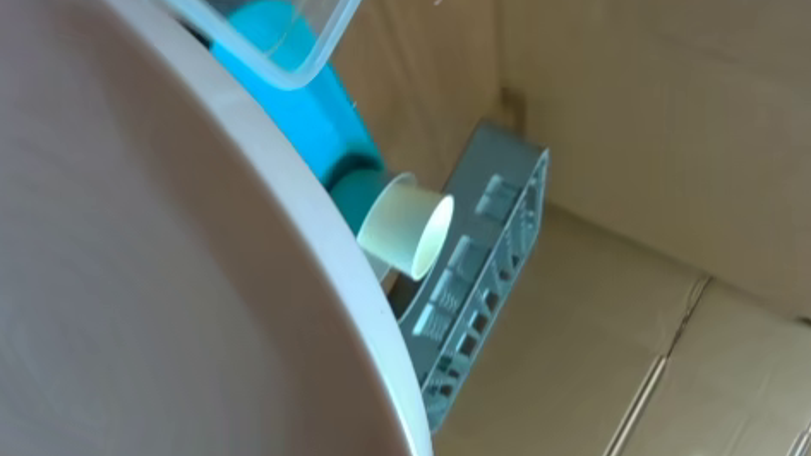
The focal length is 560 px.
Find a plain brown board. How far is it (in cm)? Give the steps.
Pixel: (594, 311)
Edge pixels: (480, 358), (615, 425)
Size in pixels = √((615 − 480)² + (425 − 358)²) = 151 px
Real size ≈ 31.1 cm
Distance = focal length × real size / size in pixels = 560 × 31.1 / 151 = 115.3 cm
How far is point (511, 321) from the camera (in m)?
1.222
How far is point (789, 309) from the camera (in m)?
1.062
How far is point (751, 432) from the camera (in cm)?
110.0
